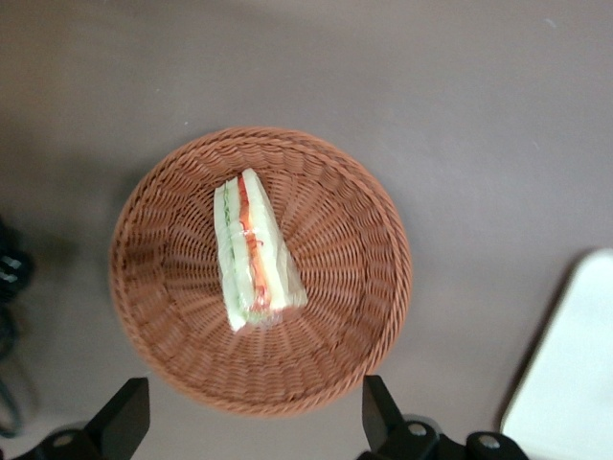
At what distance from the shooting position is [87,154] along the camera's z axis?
387 mm

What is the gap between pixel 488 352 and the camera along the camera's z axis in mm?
437

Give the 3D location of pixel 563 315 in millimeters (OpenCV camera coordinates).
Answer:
(294, 93, 426)

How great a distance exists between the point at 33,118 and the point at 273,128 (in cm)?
25.7

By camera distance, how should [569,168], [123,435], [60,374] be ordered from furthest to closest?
[60,374], [569,168], [123,435]

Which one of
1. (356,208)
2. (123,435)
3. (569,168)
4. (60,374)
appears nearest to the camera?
(123,435)

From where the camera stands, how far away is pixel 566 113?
0.387 meters

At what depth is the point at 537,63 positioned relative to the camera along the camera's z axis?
1.240 feet

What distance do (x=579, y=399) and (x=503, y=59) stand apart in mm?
405

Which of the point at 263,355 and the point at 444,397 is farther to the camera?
the point at 444,397

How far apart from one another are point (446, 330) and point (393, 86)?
278 millimetres

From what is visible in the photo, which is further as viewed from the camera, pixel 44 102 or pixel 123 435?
pixel 44 102

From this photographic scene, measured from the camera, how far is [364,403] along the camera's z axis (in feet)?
0.456

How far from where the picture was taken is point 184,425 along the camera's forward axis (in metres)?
0.448

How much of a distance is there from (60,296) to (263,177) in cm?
26.8

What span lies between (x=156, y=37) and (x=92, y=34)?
0.206 feet

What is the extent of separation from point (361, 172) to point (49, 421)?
0.467m

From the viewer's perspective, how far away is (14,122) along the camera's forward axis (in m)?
0.379

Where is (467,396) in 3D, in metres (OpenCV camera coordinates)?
(0.192, 0.195, 0.447)

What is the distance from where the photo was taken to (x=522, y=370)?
0.442 m

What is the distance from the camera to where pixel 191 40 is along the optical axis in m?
0.368

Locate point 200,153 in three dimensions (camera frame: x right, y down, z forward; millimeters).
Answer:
(-98, -73, 335)

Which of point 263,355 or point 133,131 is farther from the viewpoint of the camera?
point 263,355
